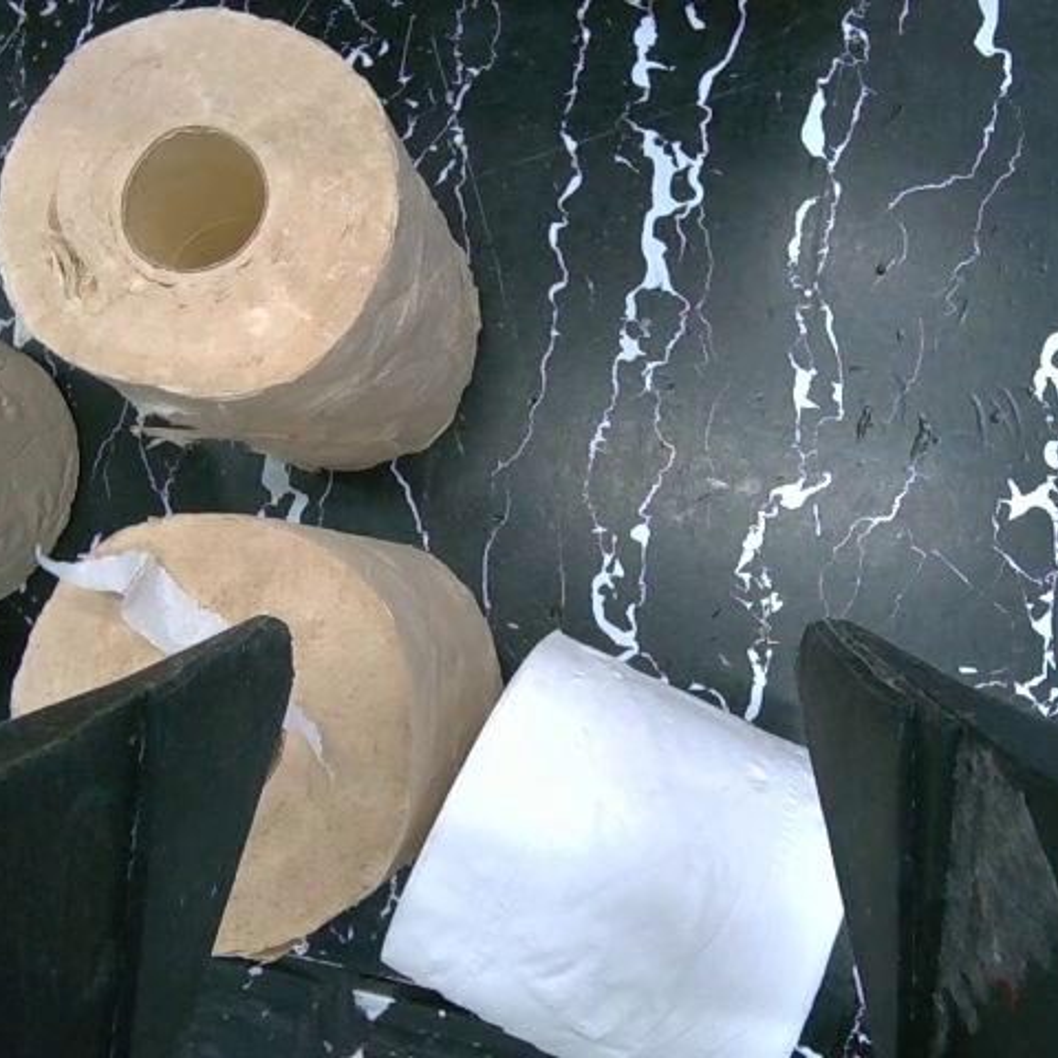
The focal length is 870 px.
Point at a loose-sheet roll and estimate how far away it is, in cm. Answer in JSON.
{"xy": [620, 893], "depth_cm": 20.8}
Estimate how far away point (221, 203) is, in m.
0.25
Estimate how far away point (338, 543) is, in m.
0.23
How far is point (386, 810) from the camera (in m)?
0.21
